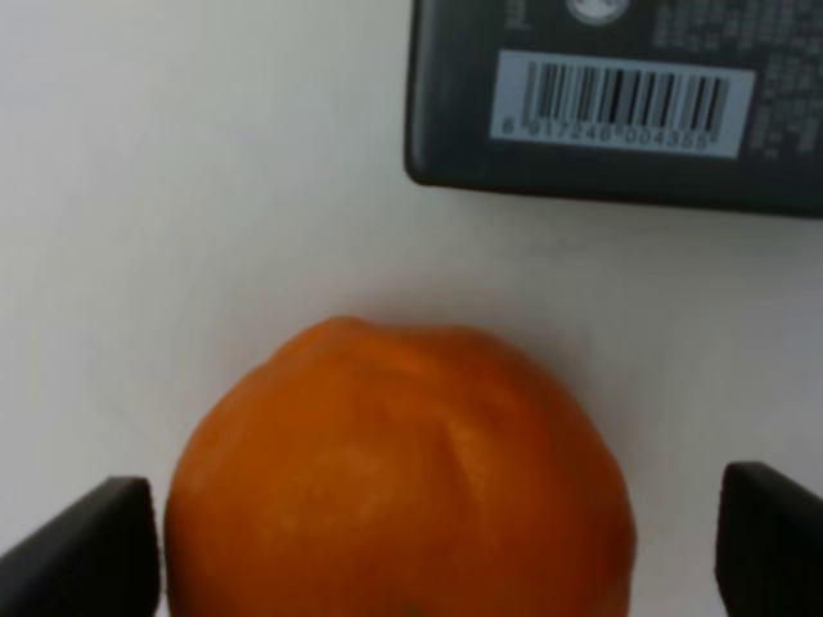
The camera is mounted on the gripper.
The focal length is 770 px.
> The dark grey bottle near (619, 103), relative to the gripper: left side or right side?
right
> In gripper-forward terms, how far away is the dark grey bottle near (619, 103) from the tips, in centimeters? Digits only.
2.4
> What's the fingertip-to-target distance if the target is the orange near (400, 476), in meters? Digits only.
0.016
